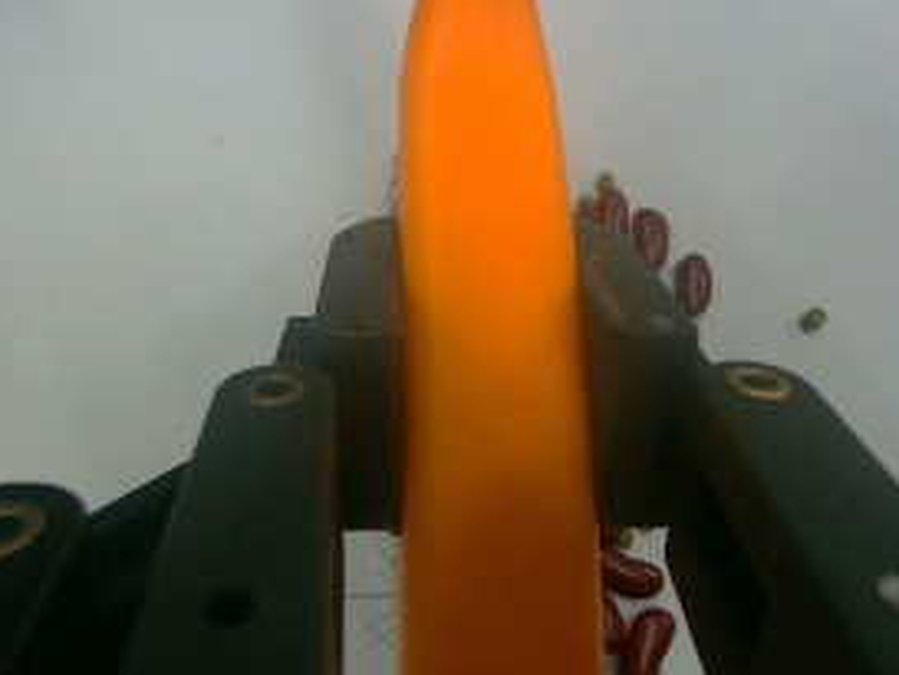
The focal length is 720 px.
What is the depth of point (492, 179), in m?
0.08
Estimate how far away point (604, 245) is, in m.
0.09
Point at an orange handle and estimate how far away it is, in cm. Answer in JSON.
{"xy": [502, 574], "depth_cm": 7.5}
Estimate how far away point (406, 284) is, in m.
0.09
